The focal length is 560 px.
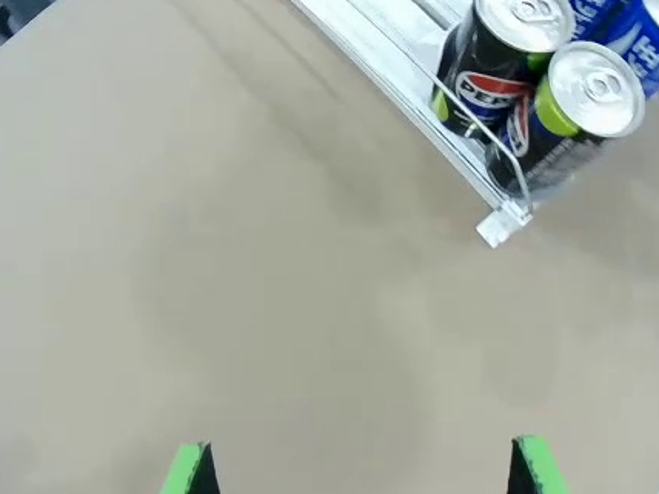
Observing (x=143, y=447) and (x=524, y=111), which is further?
(x=143, y=447)

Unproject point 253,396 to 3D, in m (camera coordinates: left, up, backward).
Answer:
(0.048, -0.092, -0.334)

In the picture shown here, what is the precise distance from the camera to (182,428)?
0.329 m

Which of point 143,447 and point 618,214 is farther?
point 618,214

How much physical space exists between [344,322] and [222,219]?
102 mm

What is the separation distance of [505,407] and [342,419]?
10.6 centimetres

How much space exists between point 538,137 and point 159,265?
242mm

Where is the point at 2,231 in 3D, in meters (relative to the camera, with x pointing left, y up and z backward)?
(0.236, 0.014, -0.352)

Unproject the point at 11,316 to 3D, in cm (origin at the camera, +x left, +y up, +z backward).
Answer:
(22.2, -4.5, -34.1)

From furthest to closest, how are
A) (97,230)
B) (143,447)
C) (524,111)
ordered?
(97,230), (143,447), (524,111)

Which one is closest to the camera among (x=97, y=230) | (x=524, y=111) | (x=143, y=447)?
(x=524, y=111)

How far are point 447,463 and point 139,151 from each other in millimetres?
291

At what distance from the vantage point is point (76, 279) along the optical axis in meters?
0.346

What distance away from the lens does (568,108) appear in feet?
0.780

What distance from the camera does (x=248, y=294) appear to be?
34.5 centimetres

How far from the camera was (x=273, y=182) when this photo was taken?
359mm

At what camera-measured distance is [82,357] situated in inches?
13.24

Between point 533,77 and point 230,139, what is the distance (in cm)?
19.9

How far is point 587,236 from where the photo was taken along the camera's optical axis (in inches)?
13.95

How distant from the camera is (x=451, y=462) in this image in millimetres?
326

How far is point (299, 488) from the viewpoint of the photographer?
323 mm

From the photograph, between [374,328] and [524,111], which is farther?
[374,328]

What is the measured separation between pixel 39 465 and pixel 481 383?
303 mm
